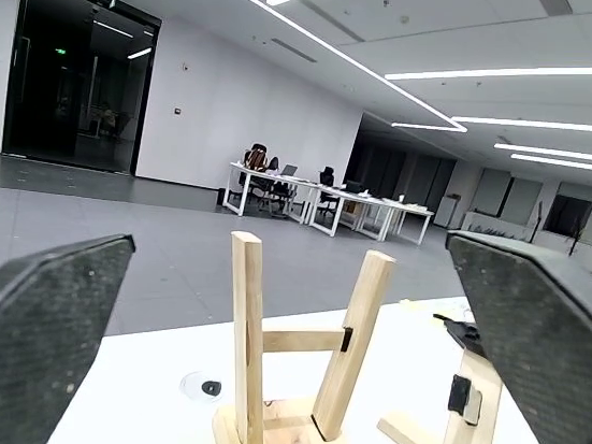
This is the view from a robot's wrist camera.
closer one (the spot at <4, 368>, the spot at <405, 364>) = The spot at <4, 368>.
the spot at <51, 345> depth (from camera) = 3.0 in.
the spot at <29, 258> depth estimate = 3.0 in.
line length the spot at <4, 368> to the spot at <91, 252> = 1.2 in.
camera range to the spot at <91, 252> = 3.4 in.
